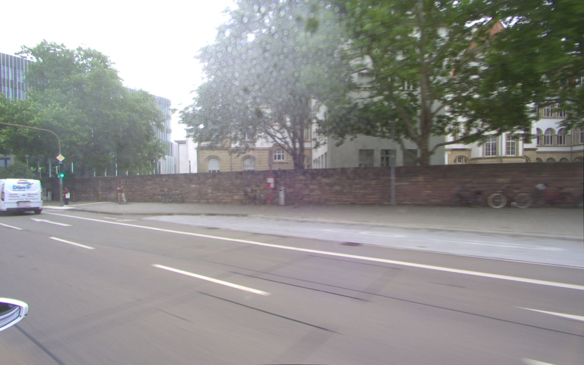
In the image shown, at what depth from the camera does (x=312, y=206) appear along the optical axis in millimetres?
17602

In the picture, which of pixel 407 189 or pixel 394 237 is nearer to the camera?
pixel 394 237

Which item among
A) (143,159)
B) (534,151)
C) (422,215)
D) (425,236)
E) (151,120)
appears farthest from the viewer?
(534,151)

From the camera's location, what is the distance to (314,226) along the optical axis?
1177cm

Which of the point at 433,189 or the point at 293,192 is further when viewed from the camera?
the point at 293,192

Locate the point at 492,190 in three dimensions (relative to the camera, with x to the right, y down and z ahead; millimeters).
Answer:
(10364, 107, 15482)

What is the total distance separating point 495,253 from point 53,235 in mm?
12818

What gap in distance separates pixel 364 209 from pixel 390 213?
69.0 inches

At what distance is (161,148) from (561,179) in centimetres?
3721

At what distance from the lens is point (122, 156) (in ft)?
122

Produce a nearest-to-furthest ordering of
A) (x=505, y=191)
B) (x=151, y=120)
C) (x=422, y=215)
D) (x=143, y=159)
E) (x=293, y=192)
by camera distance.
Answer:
(x=422, y=215), (x=505, y=191), (x=293, y=192), (x=151, y=120), (x=143, y=159)

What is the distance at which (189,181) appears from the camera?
23058 mm

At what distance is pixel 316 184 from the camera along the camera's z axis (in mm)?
18812

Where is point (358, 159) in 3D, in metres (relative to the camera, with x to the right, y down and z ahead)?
(5.84, -2.41, 26.53)

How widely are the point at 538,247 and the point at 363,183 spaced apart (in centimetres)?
1037

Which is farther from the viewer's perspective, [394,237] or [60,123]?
[60,123]

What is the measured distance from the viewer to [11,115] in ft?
88.4

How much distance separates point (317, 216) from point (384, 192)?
5772mm

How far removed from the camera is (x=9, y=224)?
40.4 feet

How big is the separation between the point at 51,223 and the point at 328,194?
1382cm

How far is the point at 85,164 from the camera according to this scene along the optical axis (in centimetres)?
3469

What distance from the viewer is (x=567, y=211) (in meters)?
13.5

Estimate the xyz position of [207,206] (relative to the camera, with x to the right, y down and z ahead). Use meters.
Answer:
(-5.66, 1.15, 19.89)
